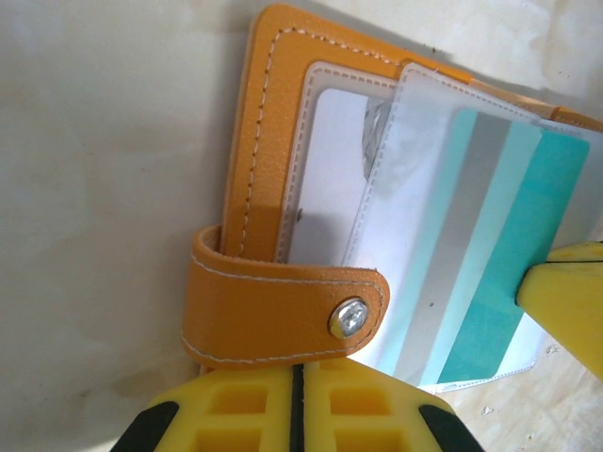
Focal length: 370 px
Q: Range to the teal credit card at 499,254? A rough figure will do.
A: 11 cm.
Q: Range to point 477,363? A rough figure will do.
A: 13 cm.
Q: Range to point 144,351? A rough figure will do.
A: 8 cm.
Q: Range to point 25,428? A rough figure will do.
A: 7 cm.
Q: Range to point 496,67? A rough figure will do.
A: 10 cm.
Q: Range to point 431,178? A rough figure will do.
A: 9 cm.
